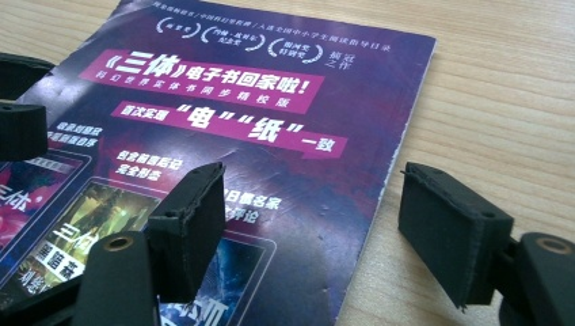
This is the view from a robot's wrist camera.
Let me know the depth of the cover at column 258, row 122. [inches] No need to be exact. Don't use digits.
Five inches

Which is the closer of the two, the point at column 289, row 68 or the point at column 274, row 170?
The point at column 274, row 170

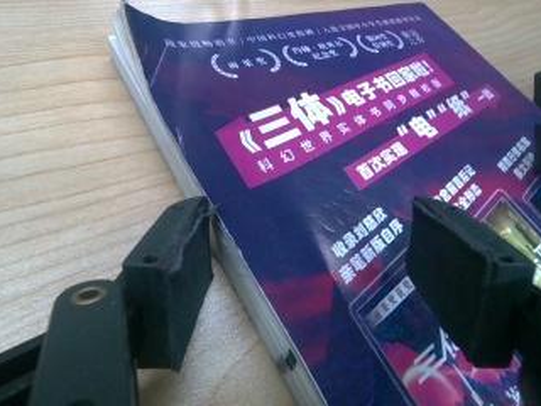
Let me know the depth of the cover at column 337, row 127. [inches] No need to be exact. Don't use digits.
Five inches

Which is the closer of the two, the point at column 215, row 193 or the point at column 502, row 107?
The point at column 215, row 193

